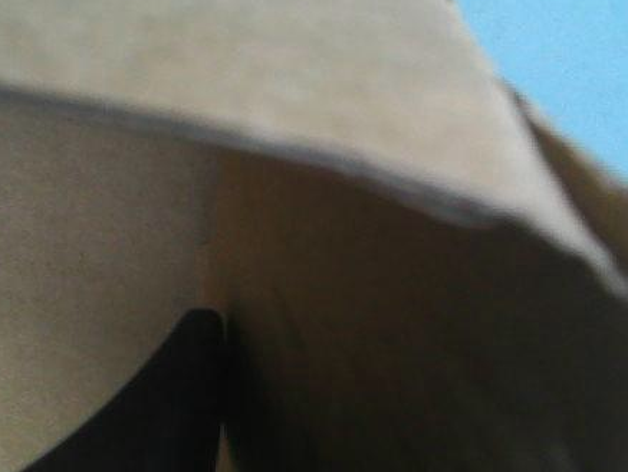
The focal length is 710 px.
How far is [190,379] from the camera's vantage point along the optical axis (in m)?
0.095

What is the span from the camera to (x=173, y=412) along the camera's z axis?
8.7cm

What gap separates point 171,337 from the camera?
10.6cm

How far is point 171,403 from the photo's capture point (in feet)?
0.291

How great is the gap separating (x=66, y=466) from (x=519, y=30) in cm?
15.3

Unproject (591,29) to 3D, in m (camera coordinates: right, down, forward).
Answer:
(0.071, -0.053, 0.181)

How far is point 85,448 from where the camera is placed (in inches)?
3.09

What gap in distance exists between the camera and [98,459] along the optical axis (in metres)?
0.076

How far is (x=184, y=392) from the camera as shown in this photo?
0.092 metres

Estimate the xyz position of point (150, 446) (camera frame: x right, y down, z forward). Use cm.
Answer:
(-1.8, 2.3, 7.9)

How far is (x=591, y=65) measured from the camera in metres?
0.182

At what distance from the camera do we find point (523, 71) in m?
0.182

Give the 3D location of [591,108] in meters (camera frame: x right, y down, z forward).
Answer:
(0.070, -0.032, 0.182)
